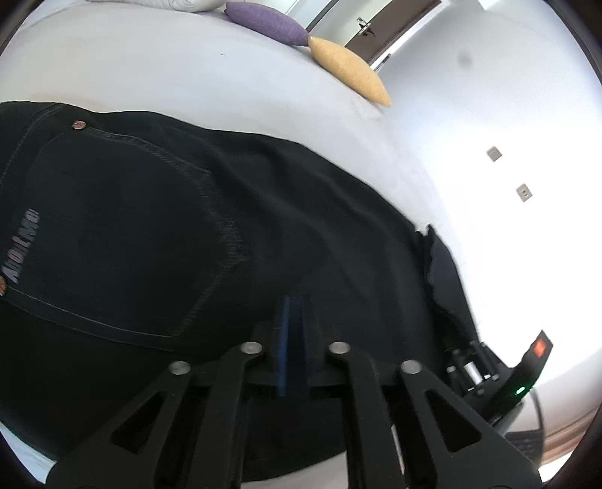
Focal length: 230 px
How far apart, point to point, are the back pocket at column 124, row 241 and pixel column 198, row 160?

It's about 76 mm.

closer one? pixel column 110, row 219 / pixel column 220, row 184

Pixel column 110, row 219, it seems.

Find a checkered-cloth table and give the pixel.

I'd need a view that shows the checkered-cloth table, and this one doesn't.

Tell me the distance between pixel column 141, row 254 and pixel column 104, row 224.

Straight line: 29 mm.

